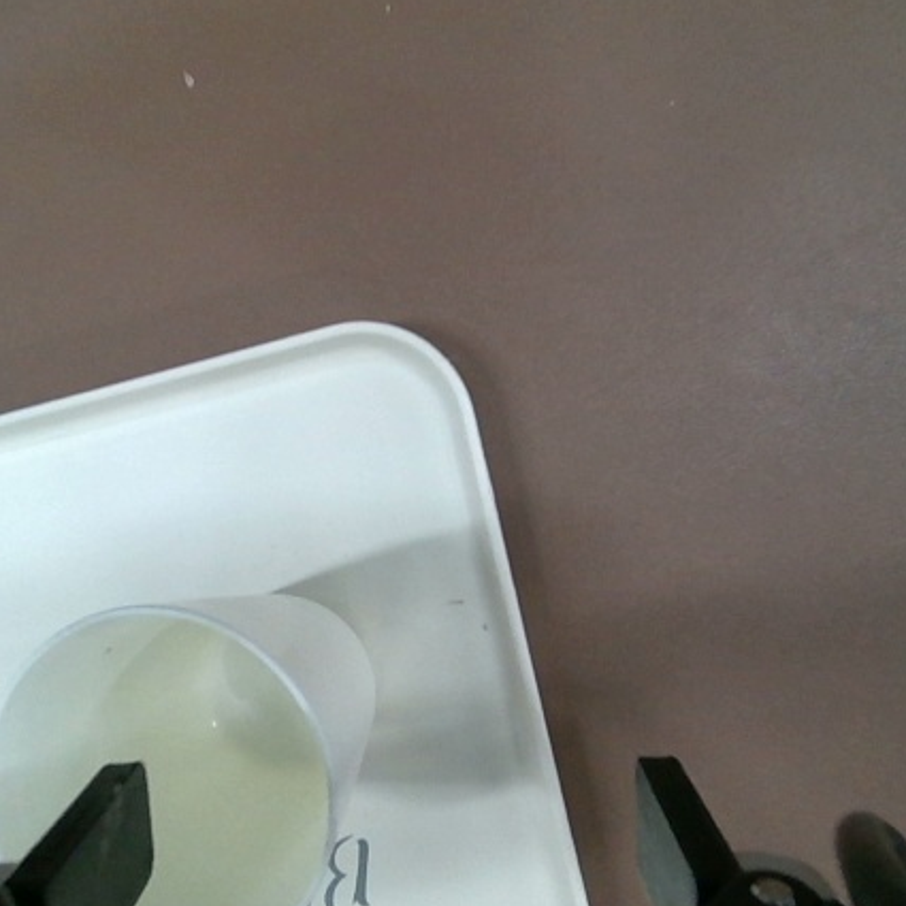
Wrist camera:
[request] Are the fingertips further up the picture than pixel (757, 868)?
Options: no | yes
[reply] yes
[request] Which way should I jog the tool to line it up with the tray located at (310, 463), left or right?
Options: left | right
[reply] left
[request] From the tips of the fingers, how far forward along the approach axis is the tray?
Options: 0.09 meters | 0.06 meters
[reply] 0.09 meters
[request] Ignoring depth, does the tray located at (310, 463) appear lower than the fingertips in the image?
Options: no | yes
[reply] no
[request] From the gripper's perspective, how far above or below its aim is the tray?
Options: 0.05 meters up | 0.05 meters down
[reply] 0.05 meters up
